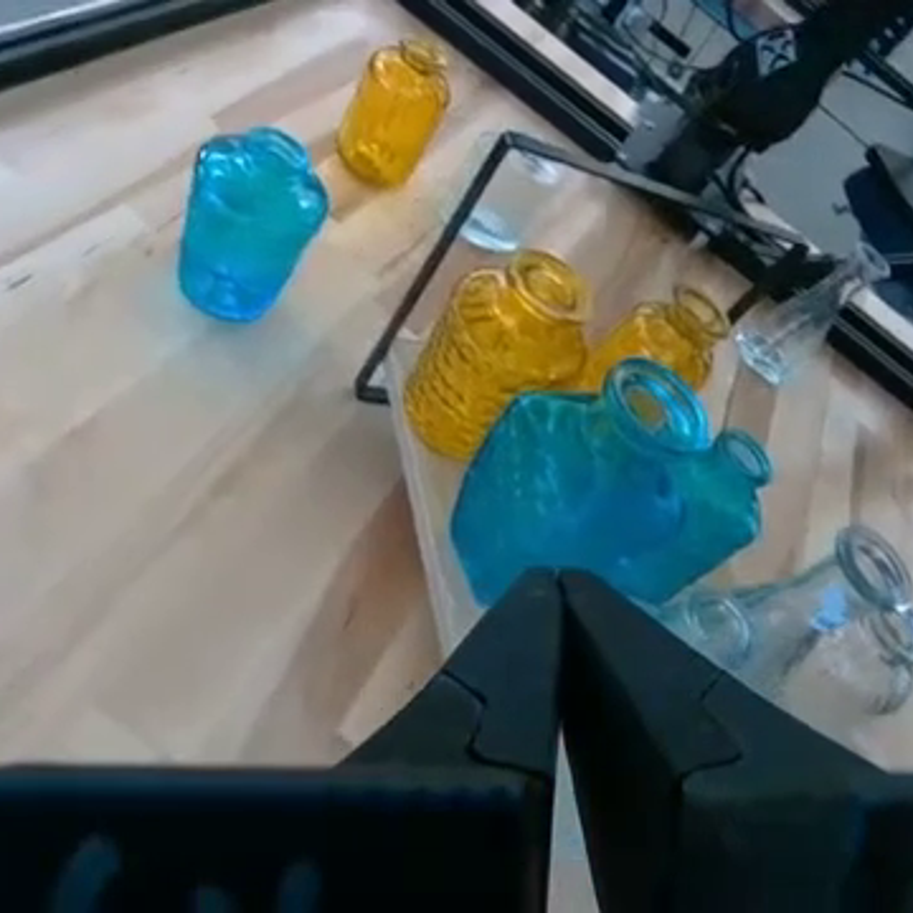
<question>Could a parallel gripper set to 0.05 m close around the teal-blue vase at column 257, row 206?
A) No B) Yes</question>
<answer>A</answer>
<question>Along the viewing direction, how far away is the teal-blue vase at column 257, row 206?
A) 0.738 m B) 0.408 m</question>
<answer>B</answer>
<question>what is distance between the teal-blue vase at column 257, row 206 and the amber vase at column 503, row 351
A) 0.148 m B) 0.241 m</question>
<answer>A</answer>
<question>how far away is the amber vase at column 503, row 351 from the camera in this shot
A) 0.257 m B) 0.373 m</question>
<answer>B</answer>
